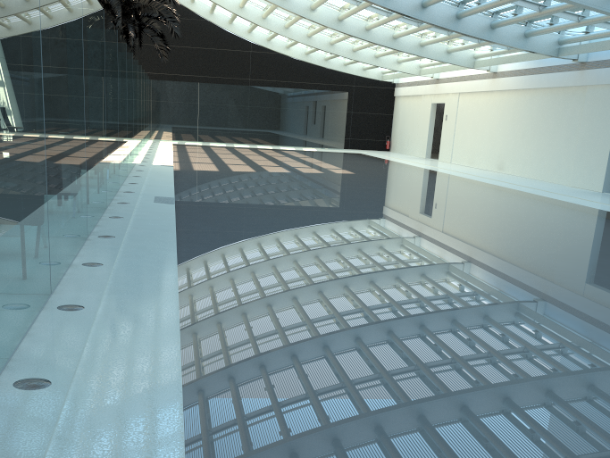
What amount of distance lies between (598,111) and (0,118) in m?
19.5

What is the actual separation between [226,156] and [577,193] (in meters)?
12.6

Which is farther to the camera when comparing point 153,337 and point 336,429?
point 153,337

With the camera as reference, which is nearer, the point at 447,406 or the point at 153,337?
the point at 447,406

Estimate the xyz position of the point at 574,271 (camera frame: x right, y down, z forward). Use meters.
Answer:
(3.00, 0.49, 8.86)

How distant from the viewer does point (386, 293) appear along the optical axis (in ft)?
23.3

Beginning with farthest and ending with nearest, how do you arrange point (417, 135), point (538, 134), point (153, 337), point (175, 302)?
point (417, 135) > point (538, 134) > point (175, 302) > point (153, 337)

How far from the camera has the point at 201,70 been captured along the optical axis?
128 feet

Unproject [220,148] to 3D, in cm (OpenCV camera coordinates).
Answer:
(-361, -332, 3415)

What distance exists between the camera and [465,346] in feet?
18.0

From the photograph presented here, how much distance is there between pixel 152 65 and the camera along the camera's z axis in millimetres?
38552

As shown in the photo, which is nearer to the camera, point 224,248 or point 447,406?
point 447,406

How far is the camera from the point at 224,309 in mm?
6120

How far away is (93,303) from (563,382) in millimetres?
3405

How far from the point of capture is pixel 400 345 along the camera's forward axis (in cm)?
539

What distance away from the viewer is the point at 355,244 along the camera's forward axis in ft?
32.5

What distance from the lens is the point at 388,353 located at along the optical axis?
5.19m

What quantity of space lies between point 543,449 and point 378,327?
7.45ft

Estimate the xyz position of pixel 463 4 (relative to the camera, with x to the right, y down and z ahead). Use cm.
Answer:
(404, -559, 2155)

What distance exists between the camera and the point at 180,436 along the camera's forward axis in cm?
357

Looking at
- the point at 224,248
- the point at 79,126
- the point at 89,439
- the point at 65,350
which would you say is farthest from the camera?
the point at 224,248

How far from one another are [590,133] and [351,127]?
19740mm

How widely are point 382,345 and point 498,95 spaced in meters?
24.0
